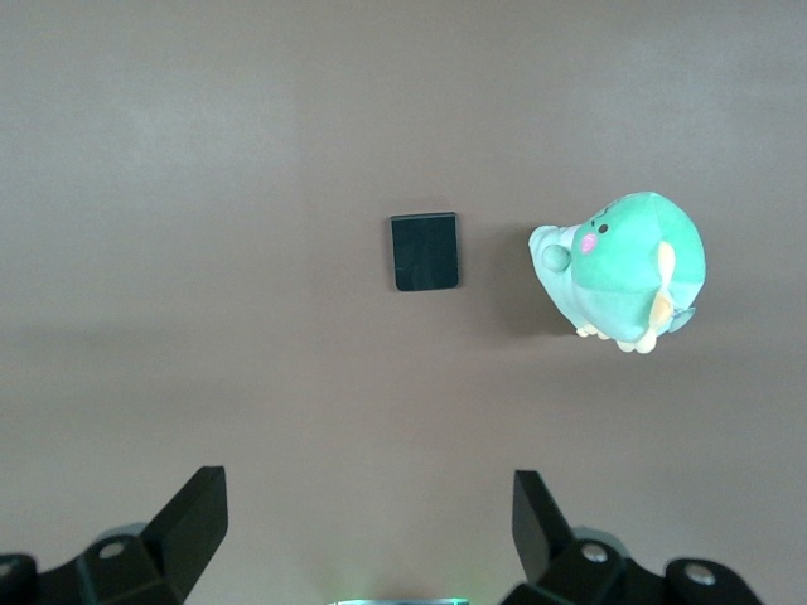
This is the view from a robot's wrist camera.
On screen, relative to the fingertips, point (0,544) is lower.
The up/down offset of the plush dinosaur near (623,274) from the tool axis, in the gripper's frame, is 5.8 cm up.
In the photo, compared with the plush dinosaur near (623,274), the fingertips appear lower.
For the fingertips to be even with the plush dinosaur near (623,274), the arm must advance 22.1 cm.
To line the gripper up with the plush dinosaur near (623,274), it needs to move 18.2 cm to the right.
